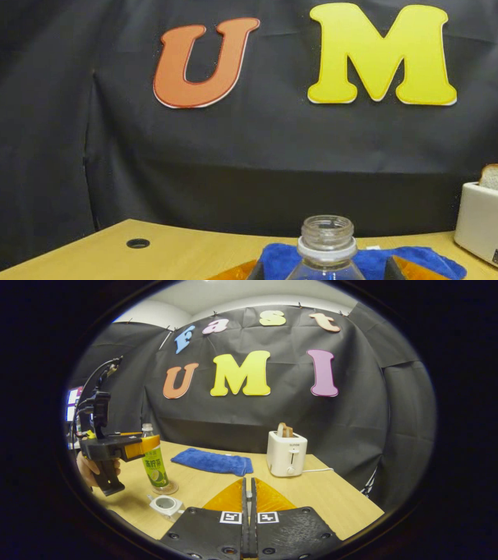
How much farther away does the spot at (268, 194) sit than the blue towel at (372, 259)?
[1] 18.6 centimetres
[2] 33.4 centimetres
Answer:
[1]
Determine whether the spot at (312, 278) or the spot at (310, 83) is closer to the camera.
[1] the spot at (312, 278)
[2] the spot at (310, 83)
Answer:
[1]
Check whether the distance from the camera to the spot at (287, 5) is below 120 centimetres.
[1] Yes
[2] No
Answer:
[1]
